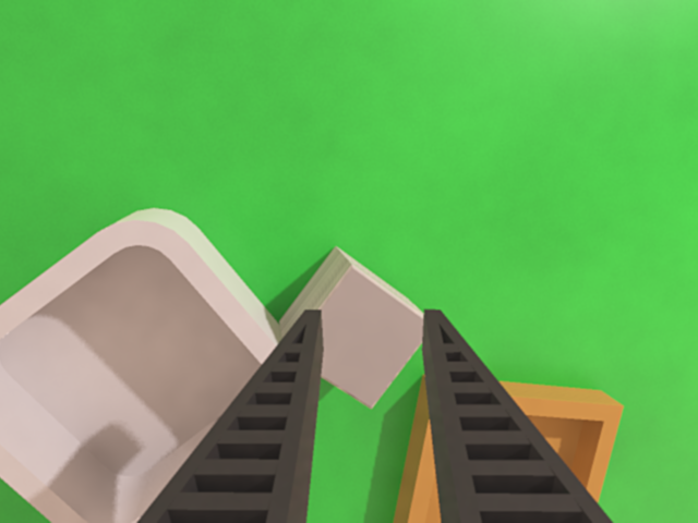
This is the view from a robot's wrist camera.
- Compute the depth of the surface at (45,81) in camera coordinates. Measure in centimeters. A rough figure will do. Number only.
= 18
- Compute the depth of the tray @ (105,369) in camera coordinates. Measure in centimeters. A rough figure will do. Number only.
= 20
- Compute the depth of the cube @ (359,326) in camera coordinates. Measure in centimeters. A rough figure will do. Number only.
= 18
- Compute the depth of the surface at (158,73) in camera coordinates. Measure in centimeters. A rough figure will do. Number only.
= 19
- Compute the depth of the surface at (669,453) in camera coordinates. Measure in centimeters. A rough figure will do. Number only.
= 26
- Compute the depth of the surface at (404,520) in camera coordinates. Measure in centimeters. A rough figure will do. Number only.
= 23
